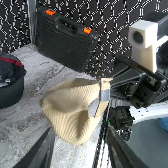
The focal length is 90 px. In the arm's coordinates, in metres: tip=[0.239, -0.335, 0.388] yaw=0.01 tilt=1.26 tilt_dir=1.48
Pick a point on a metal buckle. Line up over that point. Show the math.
Metal buckle: pixel (104, 95)
Going straight down, the gripper lands at: (53, 165)
Offset right in the picture ≈ 0.045 m
Offset up in the picture ≈ 0.061 m
Picture right, in the arm's axes = (cos(yaw), sin(yaw)) = (cos(0.01), sin(0.01)) = (1.000, 0.010)
Picture up, in the arm's axes = (-sin(yaw), cos(yaw)) = (-0.010, 1.000)
Move = offset right × picture right + offset up × picture up = 0.045 × (1.000, 0.010) + 0.061 × (-0.010, 1.000) = (0.044, 0.061) m
New position = tip + move = (0.239, -0.335) + (0.044, 0.061) = (0.283, -0.274) m
Distance to move = √(0.044² + 0.061²) = 0.075 m
Lined up to begin with (within 0.02 m)? 0.075 ≥ 0.02, so no
